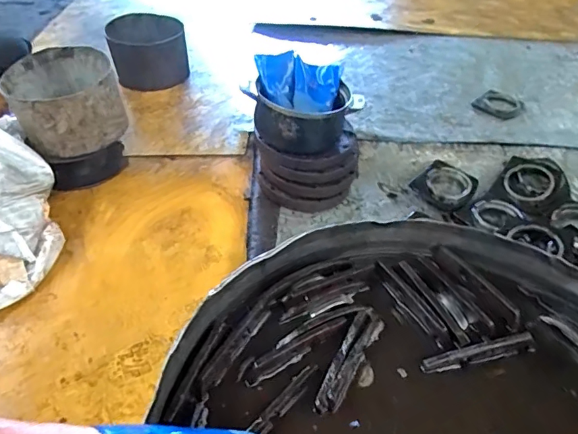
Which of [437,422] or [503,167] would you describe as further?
[503,167]

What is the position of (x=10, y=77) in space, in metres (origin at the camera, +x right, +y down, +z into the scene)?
(-0.717, -0.359, 1.246)

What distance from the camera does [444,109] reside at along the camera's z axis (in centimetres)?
165.1

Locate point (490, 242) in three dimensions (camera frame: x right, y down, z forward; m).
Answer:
(0.271, 0.034, 0.652)

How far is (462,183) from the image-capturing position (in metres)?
1.306

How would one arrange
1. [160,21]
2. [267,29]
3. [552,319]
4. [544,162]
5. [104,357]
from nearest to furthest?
[552,319] < [104,357] < [544,162] < [160,21] < [267,29]

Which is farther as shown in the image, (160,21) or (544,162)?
(160,21)

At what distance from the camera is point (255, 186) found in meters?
1.313

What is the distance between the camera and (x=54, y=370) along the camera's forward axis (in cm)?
94.8

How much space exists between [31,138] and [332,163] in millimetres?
756

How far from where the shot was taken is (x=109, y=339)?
100.2cm

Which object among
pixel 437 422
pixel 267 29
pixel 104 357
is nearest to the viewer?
pixel 437 422

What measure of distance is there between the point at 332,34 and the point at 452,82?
0.567 meters

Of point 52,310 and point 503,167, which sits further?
point 503,167

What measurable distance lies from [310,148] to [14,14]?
1753mm

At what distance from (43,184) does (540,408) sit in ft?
3.726

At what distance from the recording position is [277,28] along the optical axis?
203.7cm

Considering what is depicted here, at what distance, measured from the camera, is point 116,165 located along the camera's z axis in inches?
57.07

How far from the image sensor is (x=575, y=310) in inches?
23.95

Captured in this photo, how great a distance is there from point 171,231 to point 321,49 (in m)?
1.120

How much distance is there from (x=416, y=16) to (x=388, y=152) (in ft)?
3.967

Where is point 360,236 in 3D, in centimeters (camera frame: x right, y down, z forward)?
(10.2, 2.8, 69.1)

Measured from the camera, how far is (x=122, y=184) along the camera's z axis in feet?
4.459
